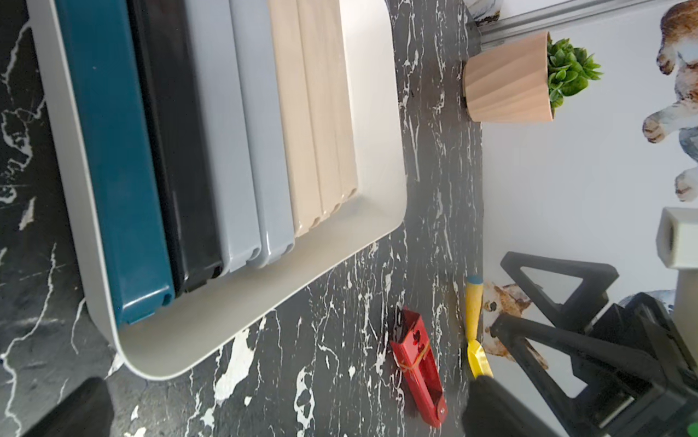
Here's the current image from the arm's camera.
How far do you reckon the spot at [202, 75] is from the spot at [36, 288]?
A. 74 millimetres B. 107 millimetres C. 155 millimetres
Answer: B. 107 millimetres
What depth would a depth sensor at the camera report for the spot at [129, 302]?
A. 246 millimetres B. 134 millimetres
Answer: B. 134 millimetres
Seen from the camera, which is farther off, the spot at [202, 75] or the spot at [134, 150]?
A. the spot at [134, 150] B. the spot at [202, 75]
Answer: B. the spot at [202, 75]
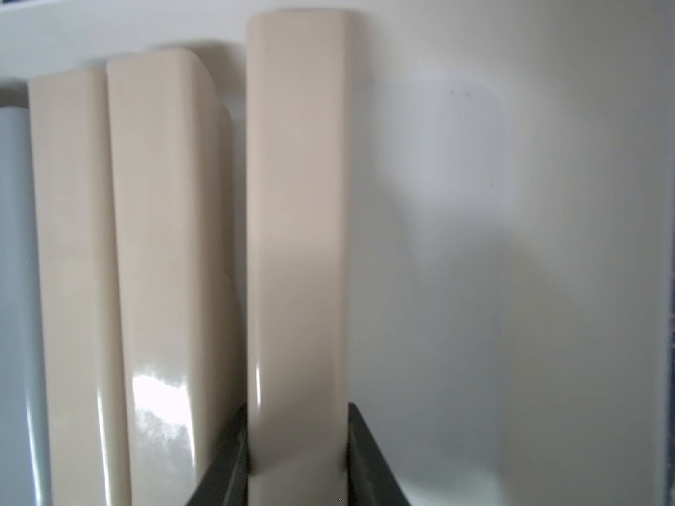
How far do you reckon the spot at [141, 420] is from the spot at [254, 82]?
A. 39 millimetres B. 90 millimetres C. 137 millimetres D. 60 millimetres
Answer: B. 90 millimetres
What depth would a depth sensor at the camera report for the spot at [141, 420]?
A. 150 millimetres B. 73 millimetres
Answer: B. 73 millimetres
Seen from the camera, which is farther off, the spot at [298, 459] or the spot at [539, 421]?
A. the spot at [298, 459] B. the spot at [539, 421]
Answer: B. the spot at [539, 421]
